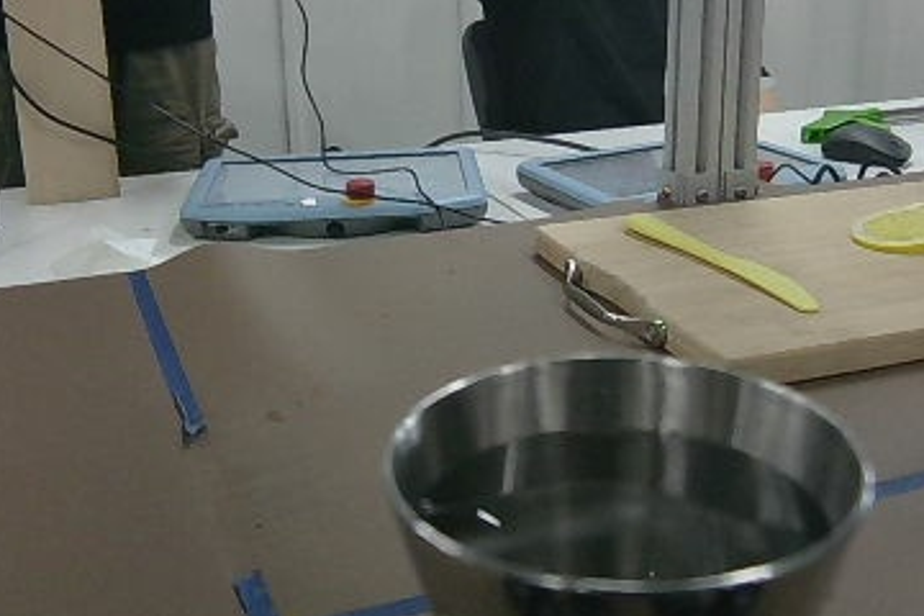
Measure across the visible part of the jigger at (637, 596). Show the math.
Physical size ≈ 5.7 cm
Endpoints: (427, 596), (827, 596)
Apparent size = 827 - 427 = 400 px
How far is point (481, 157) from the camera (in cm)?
145.1
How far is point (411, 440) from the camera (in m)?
0.193
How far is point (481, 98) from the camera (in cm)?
208.4
